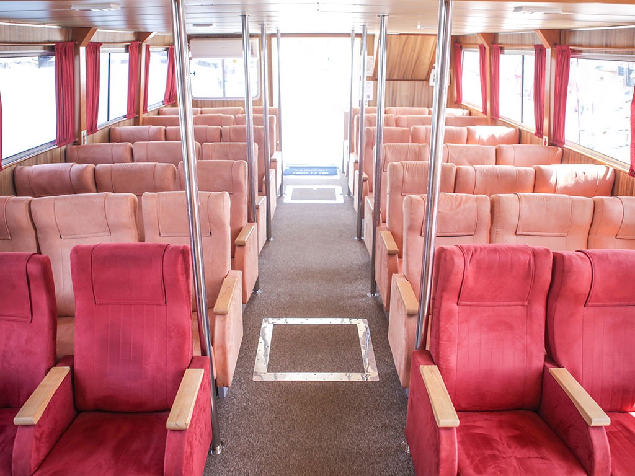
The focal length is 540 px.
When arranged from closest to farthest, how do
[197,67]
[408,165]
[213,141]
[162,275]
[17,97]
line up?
1. [162,275]
2. [408,165]
3. [17,97]
4. [213,141]
5. [197,67]

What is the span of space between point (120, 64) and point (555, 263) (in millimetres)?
6987

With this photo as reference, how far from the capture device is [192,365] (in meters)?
2.29

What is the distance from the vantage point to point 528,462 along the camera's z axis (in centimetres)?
202

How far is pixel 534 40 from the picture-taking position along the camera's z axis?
20.1 feet

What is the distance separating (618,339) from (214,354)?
6.25ft

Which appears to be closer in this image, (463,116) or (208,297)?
(208,297)

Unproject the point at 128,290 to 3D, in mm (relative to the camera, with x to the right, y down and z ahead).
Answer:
(-790, 219, 2246)

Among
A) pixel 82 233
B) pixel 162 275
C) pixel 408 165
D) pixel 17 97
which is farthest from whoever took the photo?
pixel 17 97

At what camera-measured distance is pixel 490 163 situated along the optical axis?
495 centimetres

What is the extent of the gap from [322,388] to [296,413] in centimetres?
28

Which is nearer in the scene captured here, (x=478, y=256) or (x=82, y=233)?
(x=478, y=256)

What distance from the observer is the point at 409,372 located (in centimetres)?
283

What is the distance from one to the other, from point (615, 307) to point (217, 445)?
1919 millimetres

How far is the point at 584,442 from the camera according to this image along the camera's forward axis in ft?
6.48

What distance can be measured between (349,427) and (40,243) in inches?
80.1

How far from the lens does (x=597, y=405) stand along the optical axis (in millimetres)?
1997

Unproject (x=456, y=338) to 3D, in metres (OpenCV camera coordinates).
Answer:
(0.59, 0.42, 2.28)

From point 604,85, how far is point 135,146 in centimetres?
432

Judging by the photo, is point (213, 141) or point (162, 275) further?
point (213, 141)

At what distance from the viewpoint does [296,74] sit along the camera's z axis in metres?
11.9

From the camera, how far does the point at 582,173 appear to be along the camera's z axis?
4125 millimetres

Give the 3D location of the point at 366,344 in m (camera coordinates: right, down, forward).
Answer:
(0.33, 0.72, 3.64)
